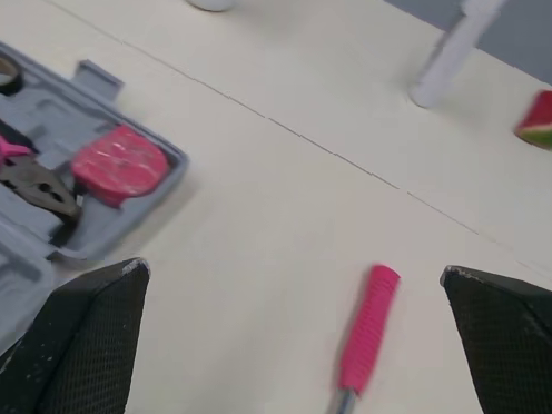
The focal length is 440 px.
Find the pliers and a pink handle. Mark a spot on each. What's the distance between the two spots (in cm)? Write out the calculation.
Pliers: at (13, 167), depth: about 27.8 cm
Pink handle: at (360, 354), depth: about 27.1 cm
Gap in the image plane: about 25.1 cm
Depth gap = 27.8 - 27.1 = 0.7 cm
Straight-line distance = sqrt(gap in the image plane^2 + depth gap^2) = sqrt(25.1^2 + 0.7^2) = 25.1 cm
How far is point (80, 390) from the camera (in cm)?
6.6
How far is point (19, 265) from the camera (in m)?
0.244
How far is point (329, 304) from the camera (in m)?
0.297
